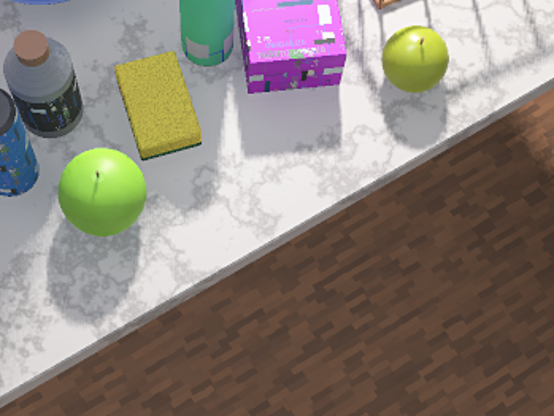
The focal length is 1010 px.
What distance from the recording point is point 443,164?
1929mm

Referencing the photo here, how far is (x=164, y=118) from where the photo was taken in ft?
3.220

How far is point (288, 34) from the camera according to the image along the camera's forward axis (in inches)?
38.73

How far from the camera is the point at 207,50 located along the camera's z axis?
1.001 m

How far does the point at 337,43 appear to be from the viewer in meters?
0.983
